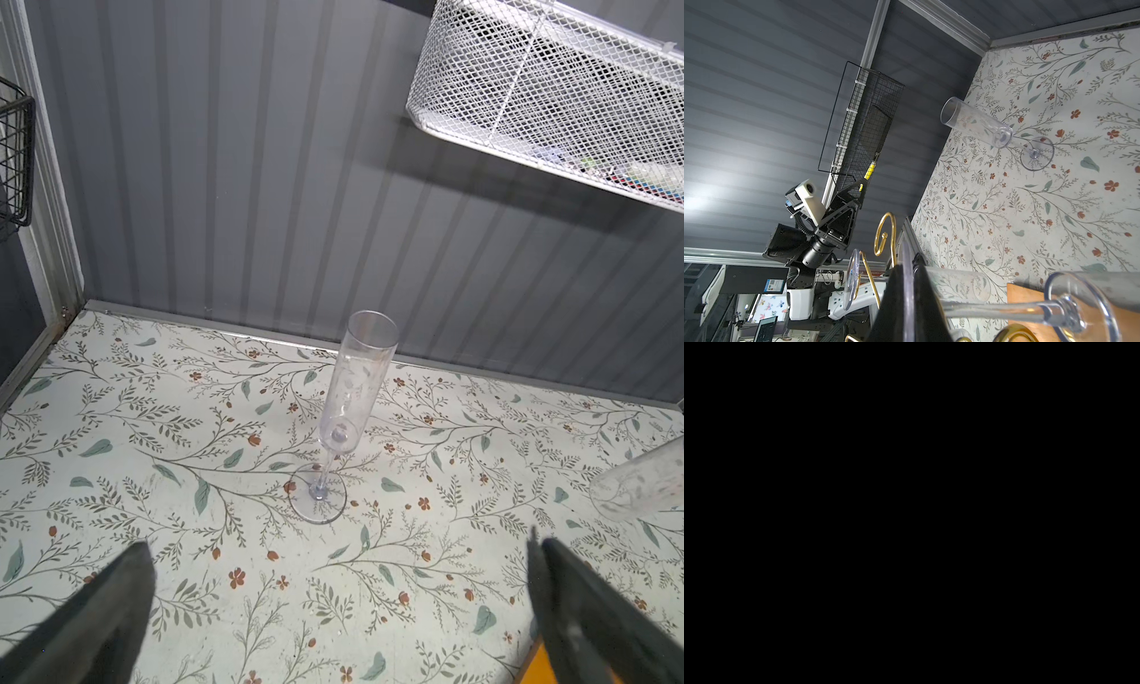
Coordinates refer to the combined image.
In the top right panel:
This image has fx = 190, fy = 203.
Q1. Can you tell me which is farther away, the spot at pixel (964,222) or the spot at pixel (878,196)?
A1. spot at pixel (878,196)

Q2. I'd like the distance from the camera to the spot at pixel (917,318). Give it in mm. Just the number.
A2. 64

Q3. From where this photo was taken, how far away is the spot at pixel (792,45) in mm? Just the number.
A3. 550

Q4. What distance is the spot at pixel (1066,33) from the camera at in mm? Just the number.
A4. 429

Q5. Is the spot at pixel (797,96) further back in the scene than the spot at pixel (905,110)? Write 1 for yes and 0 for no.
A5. 0

